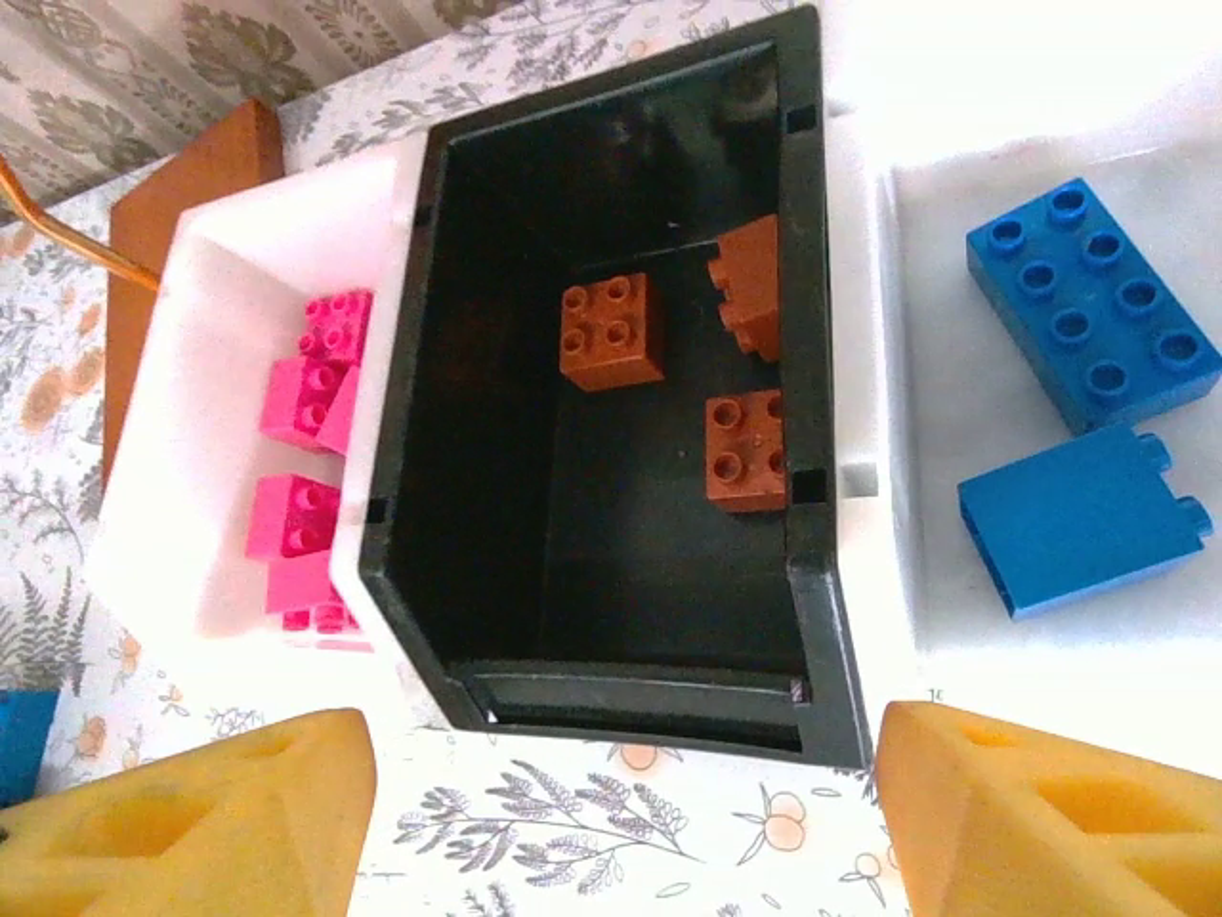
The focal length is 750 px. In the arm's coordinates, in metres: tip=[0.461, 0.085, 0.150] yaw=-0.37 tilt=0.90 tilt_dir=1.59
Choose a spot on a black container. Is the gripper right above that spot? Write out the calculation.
Black container: at (459, 384)
Going straight down, the gripper lands at: (801, 741)
Offset right in the image: about -0.083 m
Offset up in the image: about 0.101 m
Image right, in the arm's axes = (cos(yaw), sin(yaw)) = (cos(-0.37), sin(-0.37)) = (0.932, -0.362)
Image up, in the arm's axes = (-sin(yaw), cos(yaw)) = (0.362, 0.932)
Move = offset right * image right + offset up * image up = -0.083 * (0.932, -0.362) + 0.101 * (0.362, 0.932) = (-0.041, 0.124) m
Target = tip + move = (0.461, 0.085) + (-0.041, 0.124) = (0.420, 0.209) m
Distance to move = sqrt((-0.041)^2 + 0.124^2) = 0.131 m
Lined up (within 0.02 m)? 0.131 >= 0.02, so no
